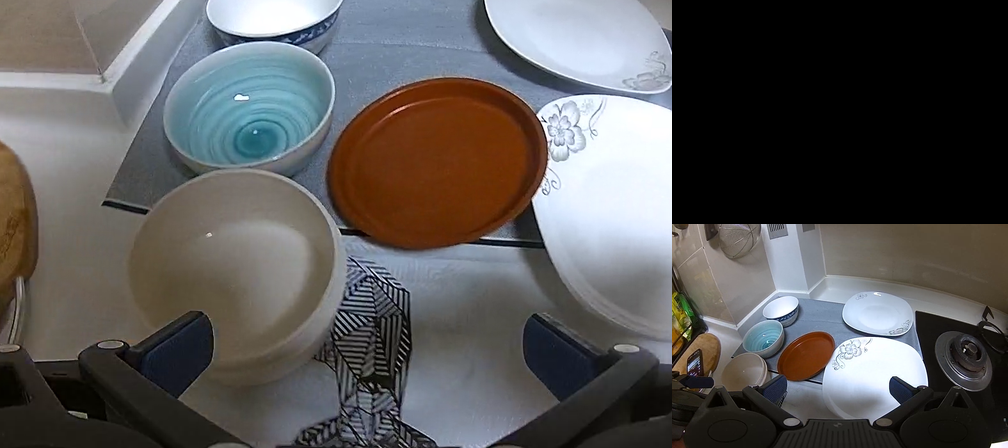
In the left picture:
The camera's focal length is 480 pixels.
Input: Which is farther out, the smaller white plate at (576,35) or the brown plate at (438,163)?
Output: The smaller white plate.
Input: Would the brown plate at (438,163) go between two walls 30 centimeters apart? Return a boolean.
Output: True
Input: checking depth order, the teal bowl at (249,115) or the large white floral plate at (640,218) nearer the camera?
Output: The large white floral plate.
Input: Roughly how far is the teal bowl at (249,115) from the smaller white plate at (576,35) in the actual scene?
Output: 336 millimeters.
